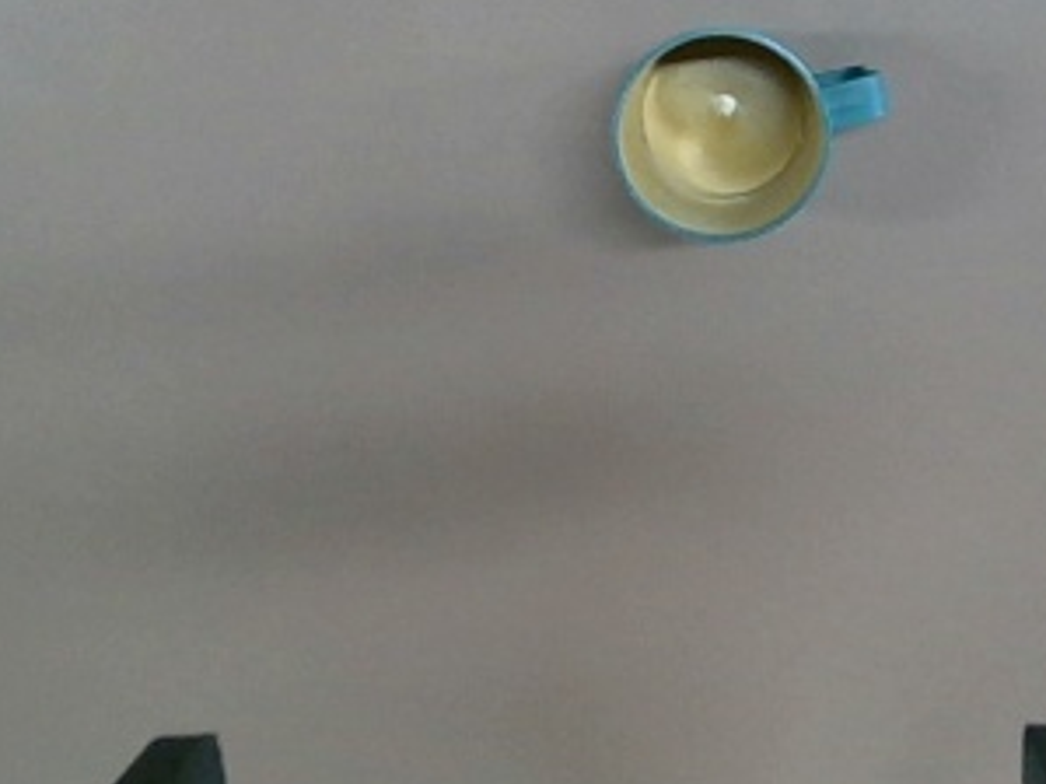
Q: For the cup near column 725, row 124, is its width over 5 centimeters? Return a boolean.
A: true
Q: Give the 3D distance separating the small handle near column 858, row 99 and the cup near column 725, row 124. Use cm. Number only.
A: 6.1
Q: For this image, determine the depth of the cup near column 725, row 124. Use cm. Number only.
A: 59.5
